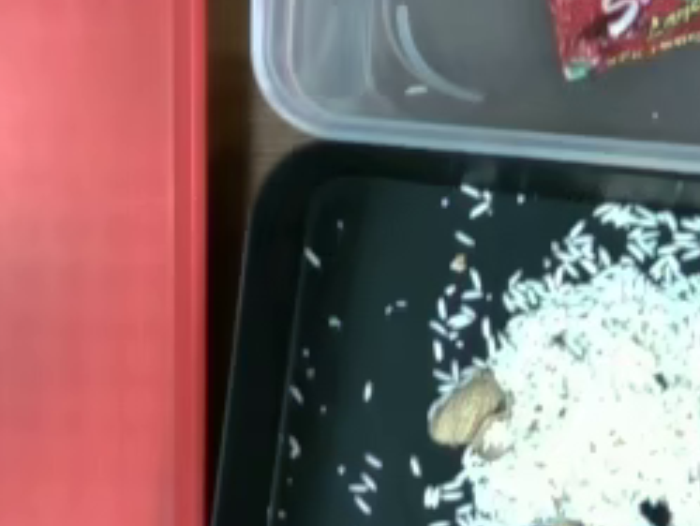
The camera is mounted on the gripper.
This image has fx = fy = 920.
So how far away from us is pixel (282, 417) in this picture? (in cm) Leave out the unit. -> 30.5
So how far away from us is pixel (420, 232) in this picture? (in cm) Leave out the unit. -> 29.4
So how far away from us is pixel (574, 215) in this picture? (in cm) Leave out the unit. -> 28.7
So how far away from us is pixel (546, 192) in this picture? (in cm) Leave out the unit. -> 28.6
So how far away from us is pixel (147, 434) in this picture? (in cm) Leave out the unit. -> 31.3
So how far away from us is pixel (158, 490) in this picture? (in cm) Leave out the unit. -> 31.4
